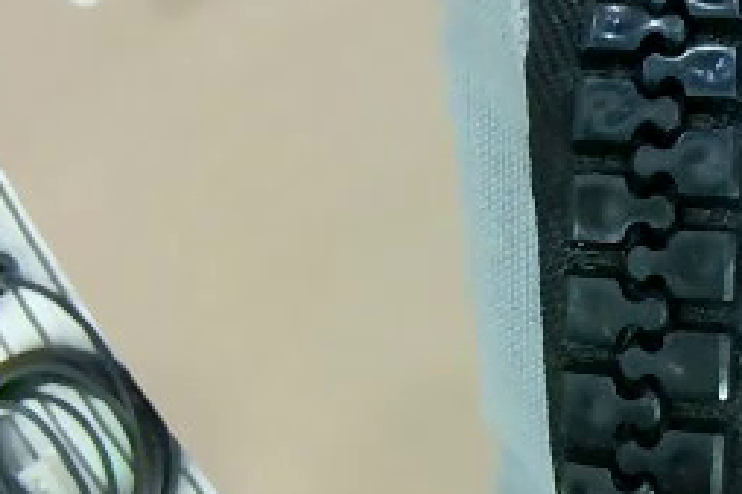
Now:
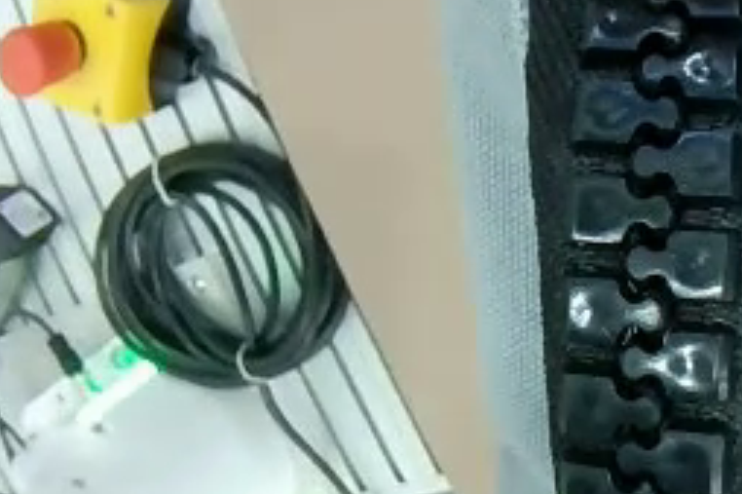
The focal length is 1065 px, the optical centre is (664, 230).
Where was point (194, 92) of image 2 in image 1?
[4, 305]
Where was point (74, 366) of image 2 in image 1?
out of view
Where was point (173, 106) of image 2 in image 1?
out of view
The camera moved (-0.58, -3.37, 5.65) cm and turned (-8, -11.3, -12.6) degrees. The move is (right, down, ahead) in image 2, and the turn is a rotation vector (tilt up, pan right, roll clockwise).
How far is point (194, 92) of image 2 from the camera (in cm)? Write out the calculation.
Same point in image 1: (4, 305)
Lens distortion: too large to triangulate
Depth by eye ≈ 57.0 cm
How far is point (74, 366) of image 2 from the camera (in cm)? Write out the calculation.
Same point in image 1: out of view, so can't triangulate
Depth by eye ≈ 58.9 cm
